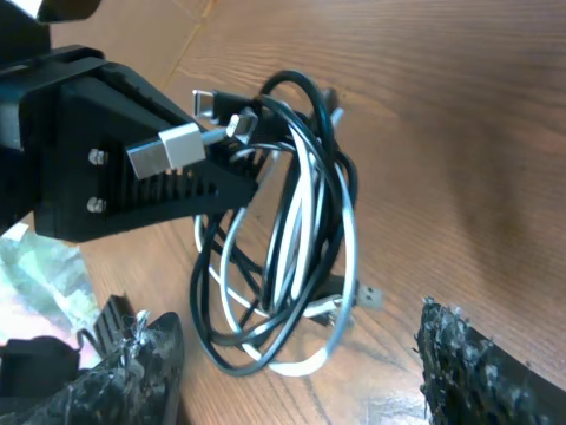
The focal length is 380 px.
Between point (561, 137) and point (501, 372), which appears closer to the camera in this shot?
point (501, 372)

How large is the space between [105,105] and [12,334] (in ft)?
3.252

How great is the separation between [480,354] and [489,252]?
21.4 centimetres

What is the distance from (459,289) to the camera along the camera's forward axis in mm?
261

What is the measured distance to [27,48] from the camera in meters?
0.146

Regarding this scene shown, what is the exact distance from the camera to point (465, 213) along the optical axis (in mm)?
278

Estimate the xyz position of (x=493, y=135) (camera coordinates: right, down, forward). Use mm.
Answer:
(160, -59, 285)

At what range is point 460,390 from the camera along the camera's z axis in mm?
70

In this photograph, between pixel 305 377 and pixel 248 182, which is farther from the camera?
pixel 305 377

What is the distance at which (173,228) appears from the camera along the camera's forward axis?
1.920 feet

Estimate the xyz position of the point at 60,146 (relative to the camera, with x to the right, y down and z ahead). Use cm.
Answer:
(-7.9, -2.3, 13.6)

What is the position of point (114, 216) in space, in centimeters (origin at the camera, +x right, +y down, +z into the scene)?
(-6.9, 0.2, 15.8)

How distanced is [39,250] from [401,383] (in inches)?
35.45

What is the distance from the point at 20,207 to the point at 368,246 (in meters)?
0.253

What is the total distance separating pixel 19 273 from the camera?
877 millimetres

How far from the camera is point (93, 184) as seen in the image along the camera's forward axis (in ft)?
0.484

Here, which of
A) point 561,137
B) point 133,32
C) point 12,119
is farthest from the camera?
point 133,32

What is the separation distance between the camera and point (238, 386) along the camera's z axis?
14.64 inches

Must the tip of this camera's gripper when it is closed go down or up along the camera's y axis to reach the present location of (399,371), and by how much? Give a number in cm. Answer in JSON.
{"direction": "down", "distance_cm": 7.8}

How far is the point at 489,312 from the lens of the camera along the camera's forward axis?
0.797 feet

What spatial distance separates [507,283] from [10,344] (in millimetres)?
435

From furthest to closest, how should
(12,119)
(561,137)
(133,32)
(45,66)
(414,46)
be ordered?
(133,32) > (414,46) > (561,137) > (45,66) > (12,119)

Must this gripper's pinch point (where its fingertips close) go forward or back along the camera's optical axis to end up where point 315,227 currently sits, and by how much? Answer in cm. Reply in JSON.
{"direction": "forward", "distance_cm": 4.4}

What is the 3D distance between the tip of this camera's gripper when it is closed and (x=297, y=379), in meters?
0.257

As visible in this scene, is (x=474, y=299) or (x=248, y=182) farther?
(x=474, y=299)

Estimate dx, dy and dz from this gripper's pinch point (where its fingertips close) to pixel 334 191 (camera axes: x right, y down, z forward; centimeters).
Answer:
(1.7, -4.2, 4.3)

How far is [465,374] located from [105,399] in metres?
0.062
